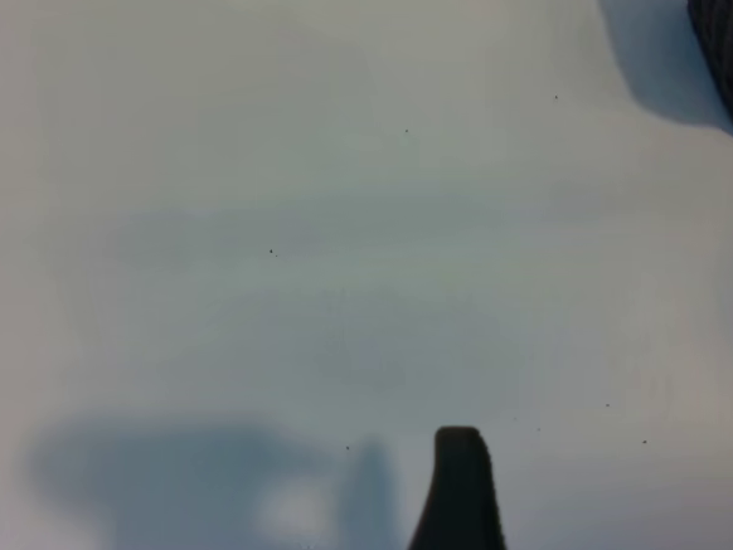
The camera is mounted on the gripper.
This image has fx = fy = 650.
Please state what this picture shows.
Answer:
The picture shows a pale, nearly bare surface marked with small dark specks and soft shadows, with a dark gripper finger at the bottom edge and part of a black textured object at the upper right.
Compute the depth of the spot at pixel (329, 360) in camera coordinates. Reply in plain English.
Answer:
Somewhere near 28.8 cm.
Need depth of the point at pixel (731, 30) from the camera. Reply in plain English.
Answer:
31.4 cm.
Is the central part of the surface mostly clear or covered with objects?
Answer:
Mostly clear
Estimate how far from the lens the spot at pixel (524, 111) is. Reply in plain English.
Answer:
Roughly 34.9 cm.
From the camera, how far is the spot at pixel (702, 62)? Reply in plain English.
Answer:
Roughly 36.0 cm.
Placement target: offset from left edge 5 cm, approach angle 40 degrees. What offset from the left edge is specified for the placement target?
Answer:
5 cm
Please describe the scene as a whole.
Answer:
A light, smooth surface with a few scattered dark specks fills most of the view. A dark, tapered finger, likely part of the gripper, rises from the bottom edge, and a black textured item is partly visible at the upper right. Soft bluish-grey shadows fall on the surface at the lower left and beside the black item.
